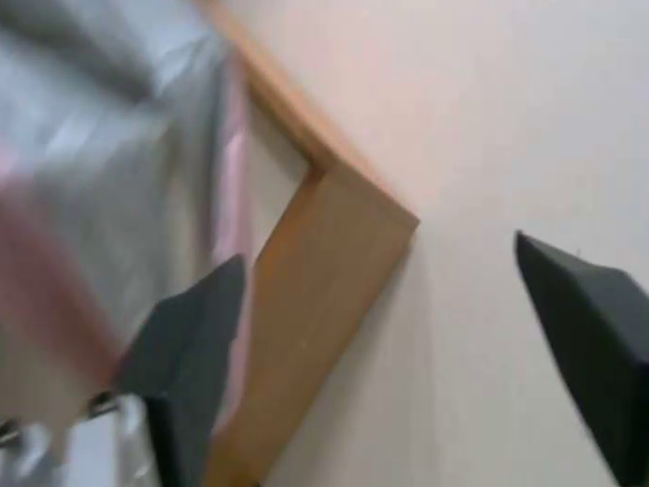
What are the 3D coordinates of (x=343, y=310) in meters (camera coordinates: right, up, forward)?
(0.024, -0.060, 0.547)

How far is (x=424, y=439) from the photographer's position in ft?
2.029

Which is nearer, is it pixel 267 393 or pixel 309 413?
pixel 267 393

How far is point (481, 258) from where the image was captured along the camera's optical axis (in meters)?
0.599

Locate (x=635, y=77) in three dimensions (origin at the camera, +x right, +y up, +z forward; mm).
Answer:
(390, 157, 539)

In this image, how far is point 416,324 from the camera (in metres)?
0.630

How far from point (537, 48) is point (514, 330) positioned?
28.4 centimetres

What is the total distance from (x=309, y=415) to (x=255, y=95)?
0.445 m

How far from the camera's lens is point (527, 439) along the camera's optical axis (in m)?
0.567

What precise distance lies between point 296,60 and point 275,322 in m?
0.423

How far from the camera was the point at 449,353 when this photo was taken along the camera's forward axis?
0.610m

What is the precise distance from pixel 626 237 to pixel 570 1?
24.3cm

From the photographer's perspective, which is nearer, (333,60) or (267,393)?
(267,393)

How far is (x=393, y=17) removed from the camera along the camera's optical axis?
2.185ft

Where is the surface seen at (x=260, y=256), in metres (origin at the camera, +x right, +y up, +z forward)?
(-0.049, -0.007, 0.353)

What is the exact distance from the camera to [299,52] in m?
0.725

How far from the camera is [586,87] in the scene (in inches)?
22.04

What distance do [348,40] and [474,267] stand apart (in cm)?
32.0

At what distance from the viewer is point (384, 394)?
643 millimetres

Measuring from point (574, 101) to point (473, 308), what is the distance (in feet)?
0.791

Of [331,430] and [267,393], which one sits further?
[331,430]
